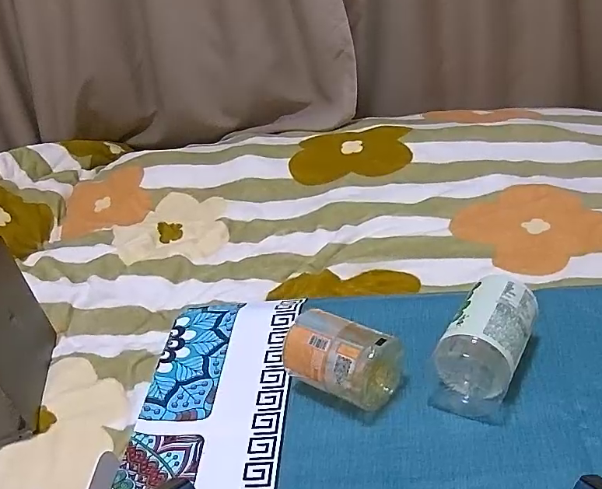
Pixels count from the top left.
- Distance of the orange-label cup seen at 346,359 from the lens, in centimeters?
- around 40.5 cm
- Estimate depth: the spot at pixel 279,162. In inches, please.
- around 47.5 in
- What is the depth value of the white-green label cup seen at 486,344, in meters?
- around 0.384 m
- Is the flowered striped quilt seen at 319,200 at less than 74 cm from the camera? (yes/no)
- no
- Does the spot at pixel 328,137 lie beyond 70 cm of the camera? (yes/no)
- yes
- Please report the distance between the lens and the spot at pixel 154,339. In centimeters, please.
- around 82.8 cm
